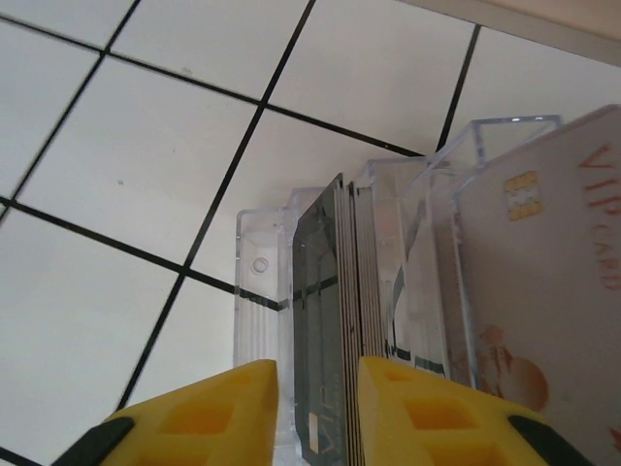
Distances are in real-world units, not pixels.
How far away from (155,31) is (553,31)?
0.238 metres

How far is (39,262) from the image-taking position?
0.609 ft

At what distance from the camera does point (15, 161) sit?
0.657 feet

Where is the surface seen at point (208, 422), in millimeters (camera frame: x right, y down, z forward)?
(-19, 35, 72)

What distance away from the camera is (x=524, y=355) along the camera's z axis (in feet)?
0.288

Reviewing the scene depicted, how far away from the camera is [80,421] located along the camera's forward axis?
0.166 metres

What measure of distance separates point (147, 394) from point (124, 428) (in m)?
0.123

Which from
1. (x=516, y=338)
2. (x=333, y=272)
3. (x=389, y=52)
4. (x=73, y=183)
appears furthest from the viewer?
(x=389, y=52)

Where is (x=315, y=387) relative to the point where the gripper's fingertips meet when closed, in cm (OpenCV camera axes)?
(0.0, 1.3, 2.7)

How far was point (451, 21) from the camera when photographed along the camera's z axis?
0.229 meters

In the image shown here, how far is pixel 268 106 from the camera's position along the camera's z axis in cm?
21.1

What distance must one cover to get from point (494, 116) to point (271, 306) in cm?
16.0

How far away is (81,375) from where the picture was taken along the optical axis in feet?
0.563

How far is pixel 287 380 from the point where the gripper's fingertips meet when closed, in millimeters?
83

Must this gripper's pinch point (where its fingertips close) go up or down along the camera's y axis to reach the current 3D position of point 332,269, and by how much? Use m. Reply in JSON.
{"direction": "up", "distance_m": 0.025}

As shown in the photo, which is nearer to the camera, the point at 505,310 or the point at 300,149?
the point at 505,310

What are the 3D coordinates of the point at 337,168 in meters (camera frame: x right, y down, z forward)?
(0.014, -0.036, 0.201)

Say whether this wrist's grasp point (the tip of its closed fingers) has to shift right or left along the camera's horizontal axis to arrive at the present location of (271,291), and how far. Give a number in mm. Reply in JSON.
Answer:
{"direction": "left", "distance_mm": 21}

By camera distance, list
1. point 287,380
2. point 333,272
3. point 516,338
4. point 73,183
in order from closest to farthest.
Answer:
point 516,338
point 333,272
point 287,380
point 73,183

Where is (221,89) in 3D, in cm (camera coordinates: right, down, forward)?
(-4.9, -8.2, 21.4)

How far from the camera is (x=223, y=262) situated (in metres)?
0.187

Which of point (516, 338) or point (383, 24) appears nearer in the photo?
point (516, 338)

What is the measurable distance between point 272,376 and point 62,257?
15.5 centimetres

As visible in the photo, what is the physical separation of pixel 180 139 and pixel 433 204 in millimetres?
147

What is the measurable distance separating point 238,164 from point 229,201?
2.1cm

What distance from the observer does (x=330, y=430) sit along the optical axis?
4.11 inches
